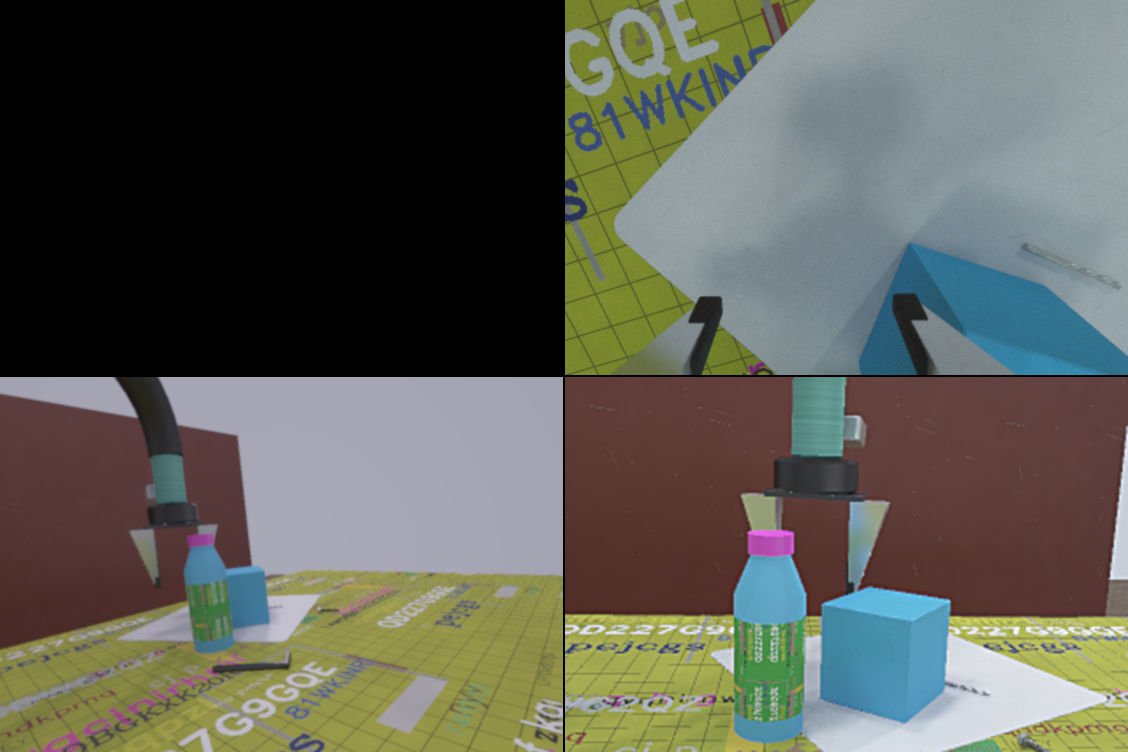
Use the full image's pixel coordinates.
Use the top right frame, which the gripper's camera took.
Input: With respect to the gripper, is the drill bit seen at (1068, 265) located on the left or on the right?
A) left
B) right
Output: B
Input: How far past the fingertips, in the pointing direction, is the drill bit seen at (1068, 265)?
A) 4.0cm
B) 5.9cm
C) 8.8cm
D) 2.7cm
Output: B
